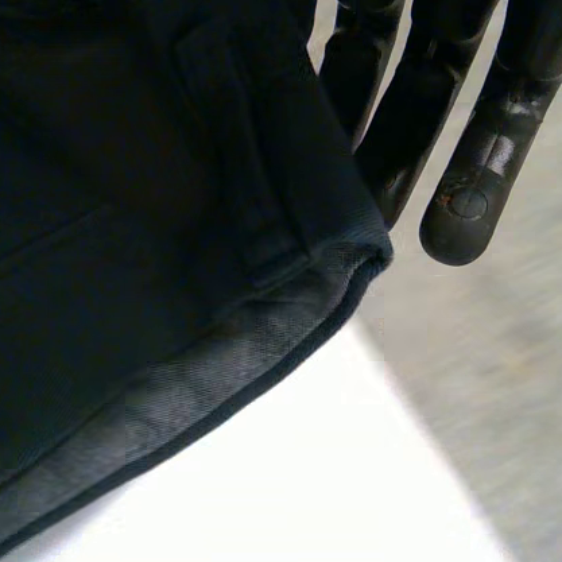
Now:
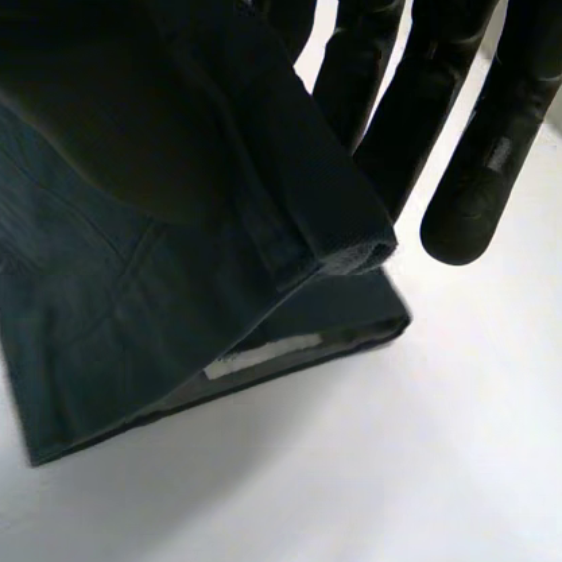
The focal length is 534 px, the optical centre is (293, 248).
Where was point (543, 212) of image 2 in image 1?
[287, 389]
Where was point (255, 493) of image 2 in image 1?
out of view
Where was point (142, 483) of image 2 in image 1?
out of view
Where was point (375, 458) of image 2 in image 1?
out of view
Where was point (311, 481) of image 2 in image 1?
out of view
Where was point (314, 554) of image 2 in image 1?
out of view
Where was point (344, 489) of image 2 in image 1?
out of view
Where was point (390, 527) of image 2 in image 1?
out of view
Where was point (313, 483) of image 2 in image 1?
out of view
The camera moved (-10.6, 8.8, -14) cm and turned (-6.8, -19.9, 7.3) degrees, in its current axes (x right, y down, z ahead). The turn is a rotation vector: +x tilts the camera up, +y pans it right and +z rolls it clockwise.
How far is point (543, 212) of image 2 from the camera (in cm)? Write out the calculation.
Match in image 1: (287, 389)
Lens distortion: small
Without the rotation = (287, 389) rotated by (6.8, 19.9, -7.3) degrees = (492, 317)
Parallax in y = 317 - 212 = 105 px
Pixels from centre = 317 - 248 = 69 px
Depth = (focal length * move down - pixels from centre * move ahead) / parallax = (534 * 8.8 - 69 * (-14)) / 105 = (4699.2 - (-966)) / 105 = 5665.2 / 105 = 54.0 cm
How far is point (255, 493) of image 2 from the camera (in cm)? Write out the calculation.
Match in image 1: out of view, so can't triangulate
Depth by eye ≈ 23.5 cm
